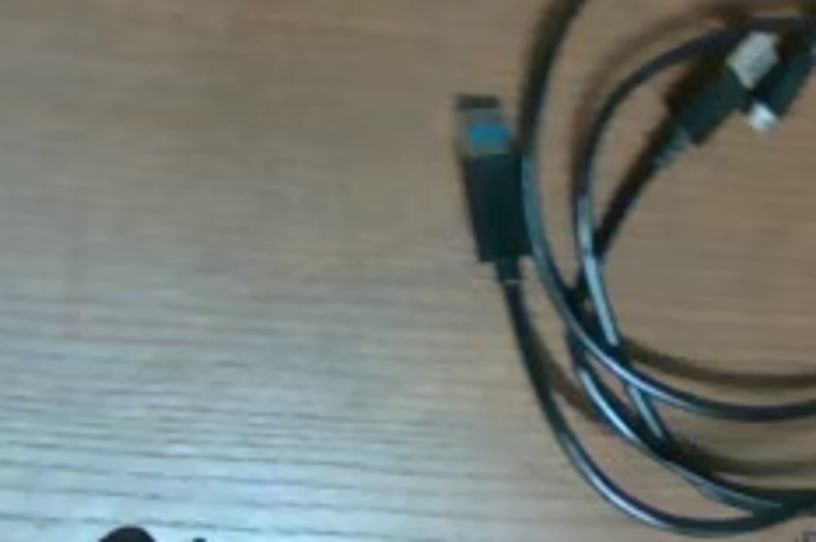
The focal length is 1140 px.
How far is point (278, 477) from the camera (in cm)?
29.2
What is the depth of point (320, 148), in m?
0.288
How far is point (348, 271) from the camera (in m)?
0.292
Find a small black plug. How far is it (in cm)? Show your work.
Position in the image: (485, 131)
Edge pixels: (478, 96), (506, 262)
Size in pixels = sqrt((506 - 478)^2 + (262 - 96)^2) = 168 px
True size ≈ 4.4 cm
Distance = focal length * true size / size in pixels = 1140 * 4.4 / 168 = 29.9 cm
